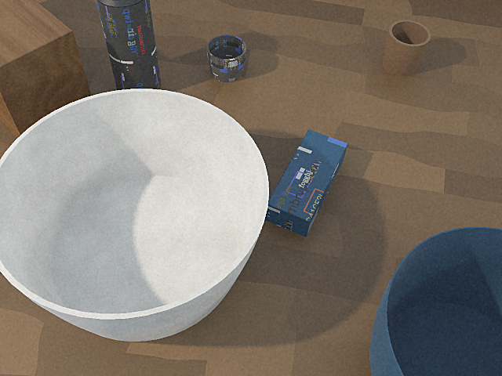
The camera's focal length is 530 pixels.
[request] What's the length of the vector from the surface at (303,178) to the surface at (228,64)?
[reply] Around 182 mm.
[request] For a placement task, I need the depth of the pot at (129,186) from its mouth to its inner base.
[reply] Around 100 mm.
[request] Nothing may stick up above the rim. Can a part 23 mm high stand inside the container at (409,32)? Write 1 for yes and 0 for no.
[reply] 1
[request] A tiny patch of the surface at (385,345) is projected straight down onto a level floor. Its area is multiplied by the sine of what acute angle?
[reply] Around 0°.
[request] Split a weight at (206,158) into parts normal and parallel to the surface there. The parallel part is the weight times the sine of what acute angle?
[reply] Around 77°.
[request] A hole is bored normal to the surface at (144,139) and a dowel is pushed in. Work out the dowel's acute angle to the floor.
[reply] Around 13°.
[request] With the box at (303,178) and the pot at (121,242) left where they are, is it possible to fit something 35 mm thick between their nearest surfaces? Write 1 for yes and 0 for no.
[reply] 0
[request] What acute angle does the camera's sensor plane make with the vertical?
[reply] Around 54°.
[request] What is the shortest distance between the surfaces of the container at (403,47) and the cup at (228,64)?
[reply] Around 172 mm.
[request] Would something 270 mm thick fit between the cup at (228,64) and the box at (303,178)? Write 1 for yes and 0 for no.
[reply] 0
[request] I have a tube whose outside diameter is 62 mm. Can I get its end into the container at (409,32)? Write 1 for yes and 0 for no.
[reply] 0
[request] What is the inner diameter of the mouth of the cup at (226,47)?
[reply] Around 43 mm.
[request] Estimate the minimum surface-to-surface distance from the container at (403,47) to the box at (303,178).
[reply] Around 158 mm.
